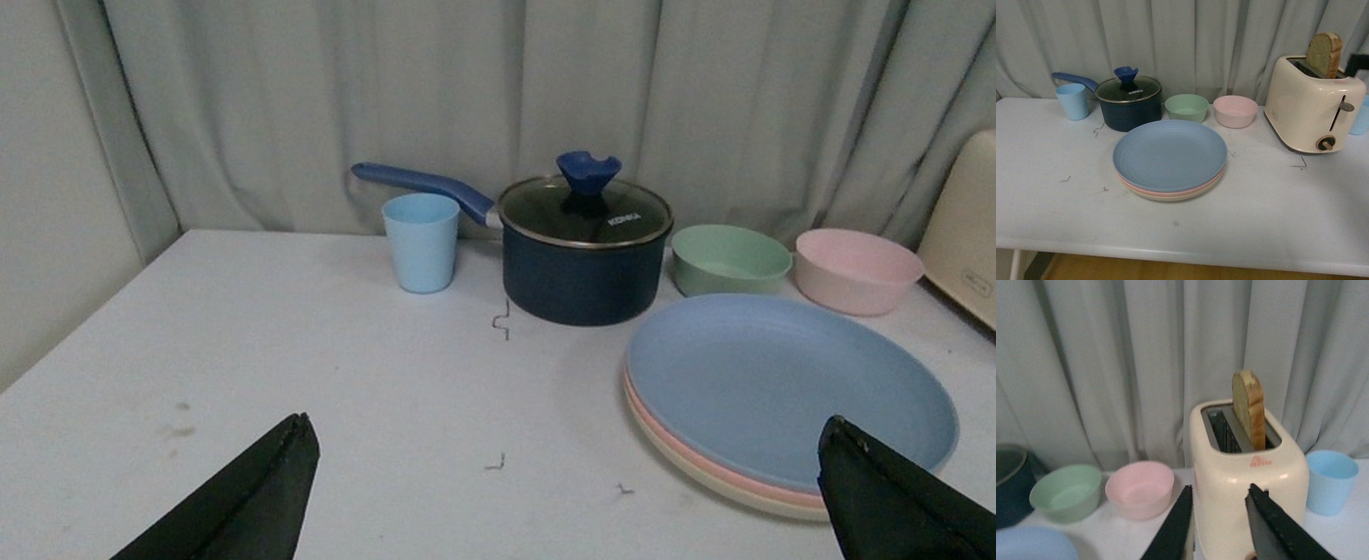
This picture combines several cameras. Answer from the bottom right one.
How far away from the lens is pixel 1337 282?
0.373m

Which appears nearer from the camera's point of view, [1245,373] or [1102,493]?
[1245,373]

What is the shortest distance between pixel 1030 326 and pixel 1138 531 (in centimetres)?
34.2

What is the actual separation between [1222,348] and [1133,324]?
13.9cm

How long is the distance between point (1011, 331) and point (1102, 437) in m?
0.219

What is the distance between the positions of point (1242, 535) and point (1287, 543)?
246mm

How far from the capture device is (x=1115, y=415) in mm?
473

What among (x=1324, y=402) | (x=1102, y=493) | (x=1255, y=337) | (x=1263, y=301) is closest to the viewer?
(x=1263, y=301)

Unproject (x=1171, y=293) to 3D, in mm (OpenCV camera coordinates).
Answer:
(-16, -174, 373)

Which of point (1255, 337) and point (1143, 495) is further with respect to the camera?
point (1143, 495)

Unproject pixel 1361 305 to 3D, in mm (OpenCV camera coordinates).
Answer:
(247, -157, 368)

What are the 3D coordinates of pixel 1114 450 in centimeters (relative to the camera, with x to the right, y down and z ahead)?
(-13.2, 6.0, 52.0)

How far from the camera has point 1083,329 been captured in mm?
400

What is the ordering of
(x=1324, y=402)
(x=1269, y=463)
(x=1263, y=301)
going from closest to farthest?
(x=1269, y=463) → (x=1263, y=301) → (x=1324, y=402)

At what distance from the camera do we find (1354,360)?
1.351 feet

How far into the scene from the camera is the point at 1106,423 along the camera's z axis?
48.7cm

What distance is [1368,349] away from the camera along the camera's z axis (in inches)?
15.83

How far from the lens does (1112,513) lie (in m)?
0.449

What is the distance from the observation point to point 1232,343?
0.419 metres

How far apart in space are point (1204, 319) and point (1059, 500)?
0.397m

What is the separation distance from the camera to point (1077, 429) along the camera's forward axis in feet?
1.602

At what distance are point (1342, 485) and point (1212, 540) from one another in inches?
8.38

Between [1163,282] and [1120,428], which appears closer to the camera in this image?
[1163,282]
